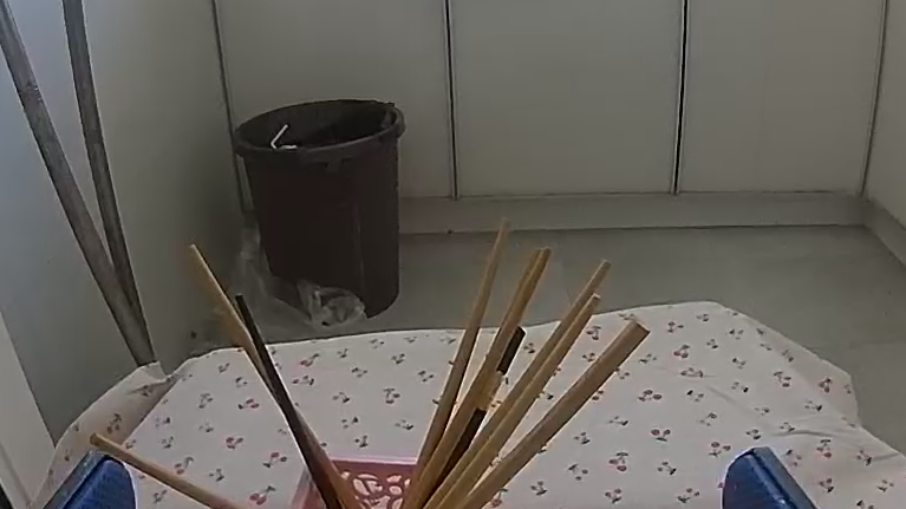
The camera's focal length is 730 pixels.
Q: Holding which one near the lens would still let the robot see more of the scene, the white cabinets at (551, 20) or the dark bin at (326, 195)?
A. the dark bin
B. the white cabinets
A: A
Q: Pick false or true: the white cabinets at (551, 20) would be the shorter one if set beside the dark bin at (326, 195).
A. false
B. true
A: A
